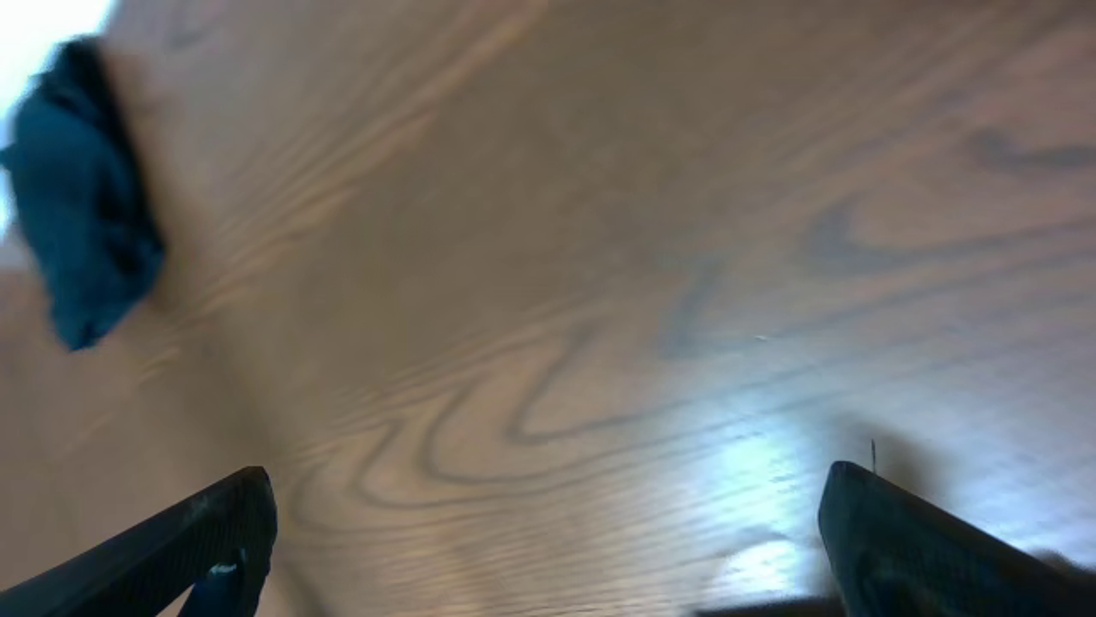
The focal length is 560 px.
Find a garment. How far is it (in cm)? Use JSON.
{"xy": [71, 161], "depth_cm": 59.6}
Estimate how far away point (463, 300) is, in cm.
40.2
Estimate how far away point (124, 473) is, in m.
0.754
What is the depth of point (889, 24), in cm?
25.0
